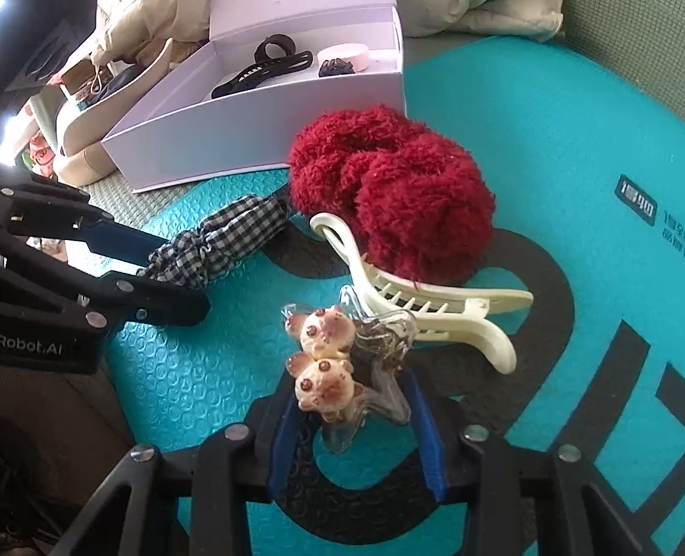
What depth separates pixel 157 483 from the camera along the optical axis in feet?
0.18

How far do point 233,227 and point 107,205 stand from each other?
0.19 metres

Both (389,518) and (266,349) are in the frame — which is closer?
(389,518)

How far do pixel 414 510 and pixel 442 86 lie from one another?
30.4 cm

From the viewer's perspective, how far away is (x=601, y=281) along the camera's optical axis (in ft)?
0.43

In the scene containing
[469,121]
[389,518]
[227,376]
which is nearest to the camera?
[389,518]

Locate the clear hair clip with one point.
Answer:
(357, 374)

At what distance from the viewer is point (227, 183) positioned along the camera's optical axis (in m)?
0.20

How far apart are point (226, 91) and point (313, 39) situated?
129 mm

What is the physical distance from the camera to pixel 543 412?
10.8 centimetres

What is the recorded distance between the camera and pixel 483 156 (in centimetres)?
18.6

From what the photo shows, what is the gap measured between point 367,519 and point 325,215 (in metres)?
0.13

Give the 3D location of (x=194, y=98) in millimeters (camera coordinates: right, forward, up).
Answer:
(-163, 283, 195)

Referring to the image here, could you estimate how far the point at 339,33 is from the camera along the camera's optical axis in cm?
28.5

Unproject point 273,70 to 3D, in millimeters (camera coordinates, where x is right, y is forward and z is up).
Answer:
(-74, 280, 217)

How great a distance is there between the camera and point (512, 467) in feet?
0.19

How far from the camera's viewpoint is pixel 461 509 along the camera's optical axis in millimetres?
95

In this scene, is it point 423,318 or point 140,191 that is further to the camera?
point 140,191
